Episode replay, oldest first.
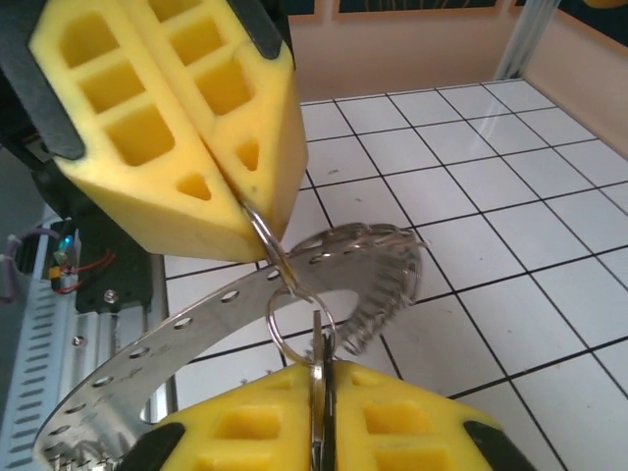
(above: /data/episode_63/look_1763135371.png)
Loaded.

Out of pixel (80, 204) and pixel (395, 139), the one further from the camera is pixel (395, 139).
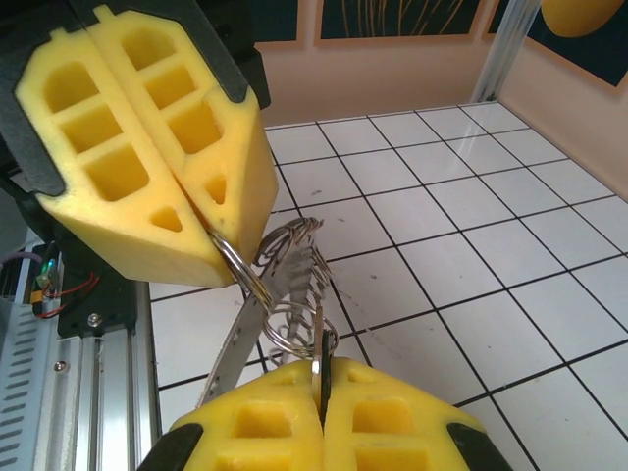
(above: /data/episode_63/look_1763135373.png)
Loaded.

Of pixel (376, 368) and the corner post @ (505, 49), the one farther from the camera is the corner post @ (505, 49).
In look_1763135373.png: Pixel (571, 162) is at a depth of 66.3 cm.
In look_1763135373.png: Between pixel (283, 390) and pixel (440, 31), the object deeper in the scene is pixel (440, 31).
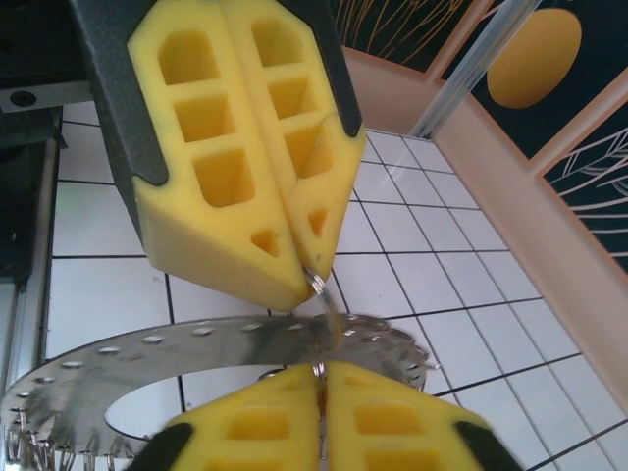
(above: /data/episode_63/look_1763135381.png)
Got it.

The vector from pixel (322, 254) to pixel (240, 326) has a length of 2.9 cm.
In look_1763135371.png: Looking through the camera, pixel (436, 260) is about 45.3 cm away.
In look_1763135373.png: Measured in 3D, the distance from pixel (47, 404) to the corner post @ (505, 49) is 92.9 cm.
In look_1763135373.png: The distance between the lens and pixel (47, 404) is 33.4 cm.
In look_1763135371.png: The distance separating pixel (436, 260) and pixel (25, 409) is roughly 42.3 cm.
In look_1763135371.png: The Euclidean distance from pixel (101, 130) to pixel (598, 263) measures 55.1 cm.
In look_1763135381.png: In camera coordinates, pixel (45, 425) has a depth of 11.7 cm.
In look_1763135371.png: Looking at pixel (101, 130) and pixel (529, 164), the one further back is pixel (529, 164).
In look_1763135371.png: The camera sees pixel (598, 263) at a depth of 46.4 cm.
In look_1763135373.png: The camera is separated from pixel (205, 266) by 8.2 cm.
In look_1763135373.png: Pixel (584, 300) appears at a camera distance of 46.0 cm.
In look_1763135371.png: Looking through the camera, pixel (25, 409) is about 32.2 cm away.
